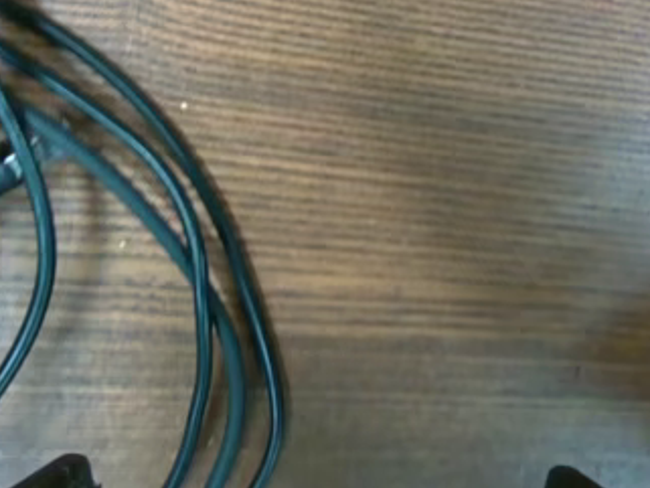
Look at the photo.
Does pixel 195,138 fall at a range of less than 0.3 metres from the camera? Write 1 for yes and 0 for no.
1
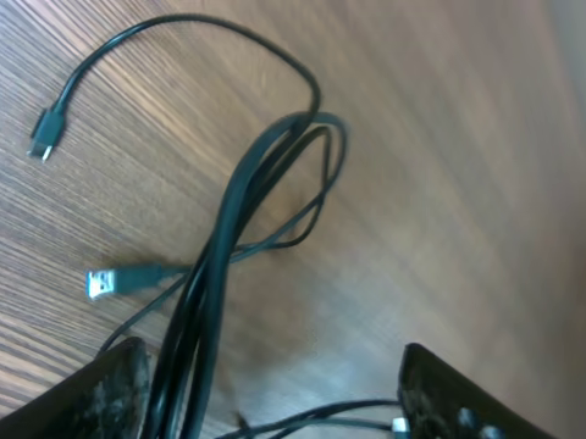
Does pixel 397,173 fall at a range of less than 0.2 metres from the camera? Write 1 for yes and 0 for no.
0
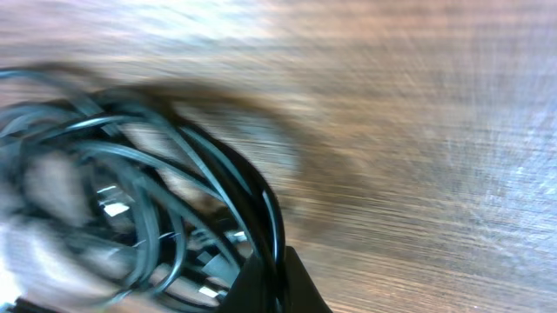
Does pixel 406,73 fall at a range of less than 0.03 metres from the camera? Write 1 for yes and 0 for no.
0
